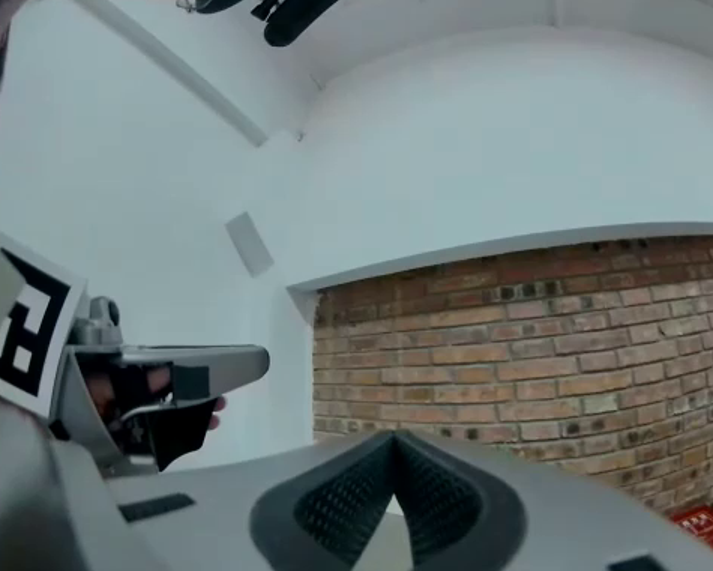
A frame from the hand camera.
depth reading for the spot at x=563, y=230: 43.3 centimetres.
distance from the spot at x=497, y=392 to the spot at x=428, y=230: 50.6 centimetres.
the spot at x=269, y=371 depth estimate: 71.2 centimetres.
sensor-to-spot at x=306, y=347 distance: 87.5 centimetres.
the spot at x=532, y=301 or the spot at x=377, y=287 in front: The spot at x=532, y=301.
depth reading for the spot at x=497, y=392: 50.7 centimetres.
depth to the spot at x=428, y=230: 62.7 centimetres.
